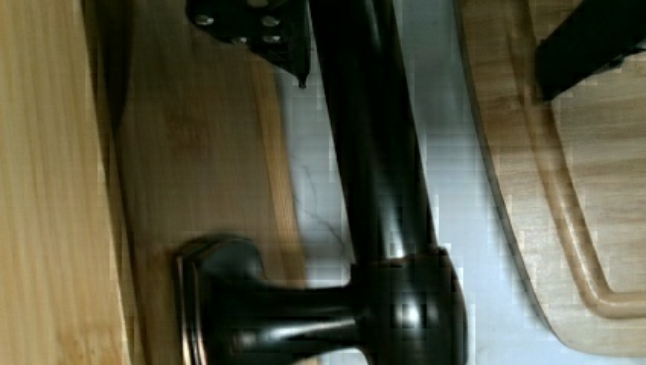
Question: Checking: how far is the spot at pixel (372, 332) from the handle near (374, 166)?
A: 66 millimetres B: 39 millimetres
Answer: B

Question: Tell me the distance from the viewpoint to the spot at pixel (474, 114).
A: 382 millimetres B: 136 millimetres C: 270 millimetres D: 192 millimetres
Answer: D

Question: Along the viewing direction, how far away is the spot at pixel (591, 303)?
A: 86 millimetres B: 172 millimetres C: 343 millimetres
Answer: B

